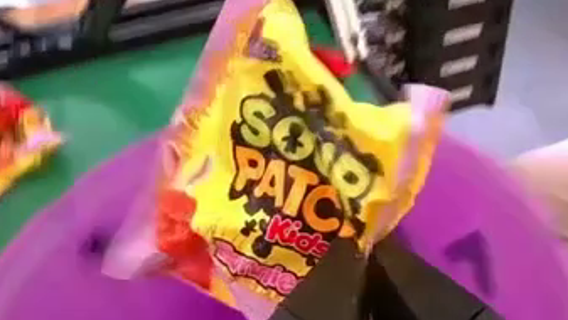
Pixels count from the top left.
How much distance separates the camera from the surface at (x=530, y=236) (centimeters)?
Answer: 16.8 centimeters
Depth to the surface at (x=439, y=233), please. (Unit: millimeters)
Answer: 212 millimeters
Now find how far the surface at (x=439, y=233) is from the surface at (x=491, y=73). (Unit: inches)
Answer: 19.4 inches
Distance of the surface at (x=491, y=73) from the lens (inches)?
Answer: 25.5 inches
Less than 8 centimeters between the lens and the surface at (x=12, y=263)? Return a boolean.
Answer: false
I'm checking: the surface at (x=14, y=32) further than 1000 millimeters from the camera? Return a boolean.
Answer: false
